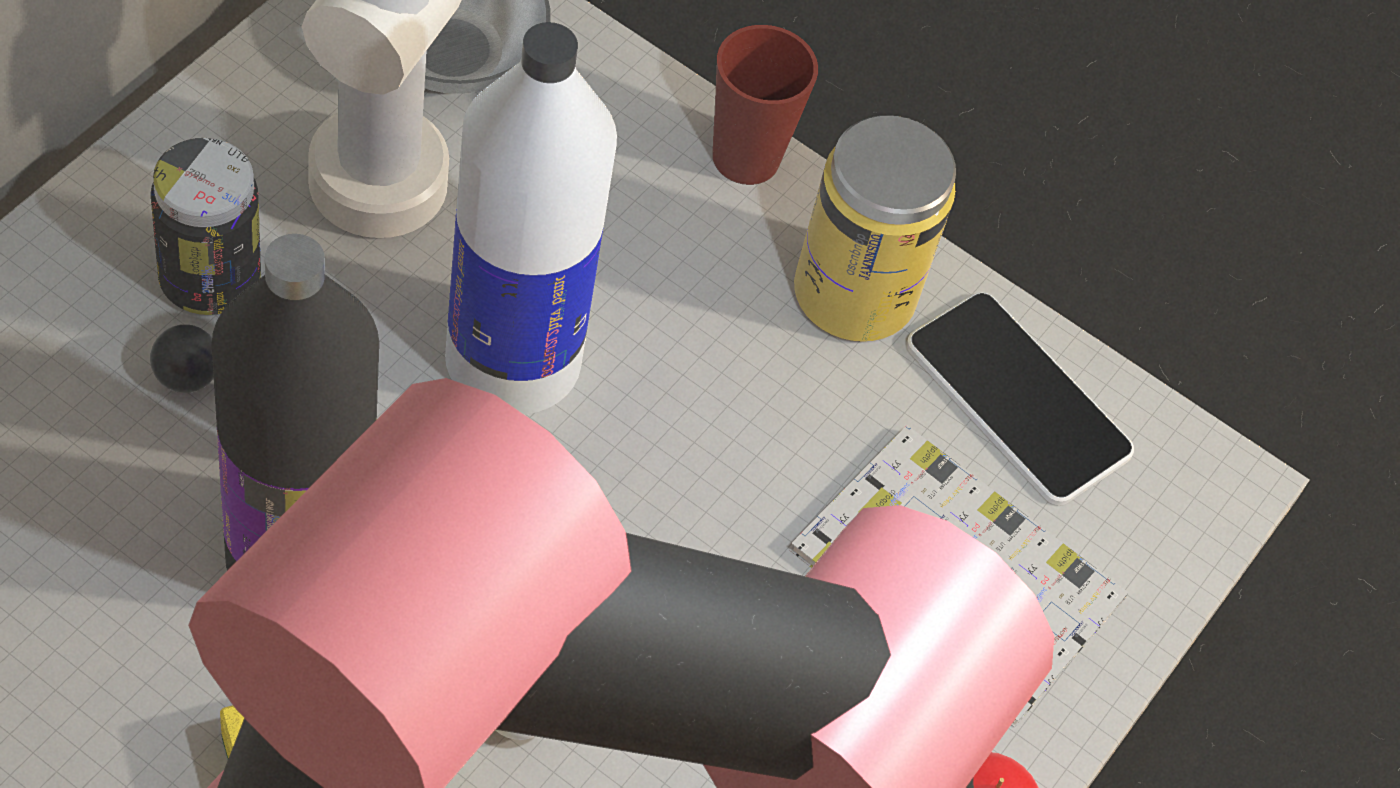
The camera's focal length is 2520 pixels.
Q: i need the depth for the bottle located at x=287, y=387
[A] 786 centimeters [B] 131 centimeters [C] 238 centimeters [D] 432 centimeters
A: B
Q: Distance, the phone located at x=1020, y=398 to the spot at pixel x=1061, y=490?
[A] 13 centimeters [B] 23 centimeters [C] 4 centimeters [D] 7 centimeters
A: D
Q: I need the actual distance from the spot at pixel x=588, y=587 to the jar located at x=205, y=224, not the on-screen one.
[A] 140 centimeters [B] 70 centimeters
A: B
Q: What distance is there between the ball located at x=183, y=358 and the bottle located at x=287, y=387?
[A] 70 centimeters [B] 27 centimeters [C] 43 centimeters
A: B
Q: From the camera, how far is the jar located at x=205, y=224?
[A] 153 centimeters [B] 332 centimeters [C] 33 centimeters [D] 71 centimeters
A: A
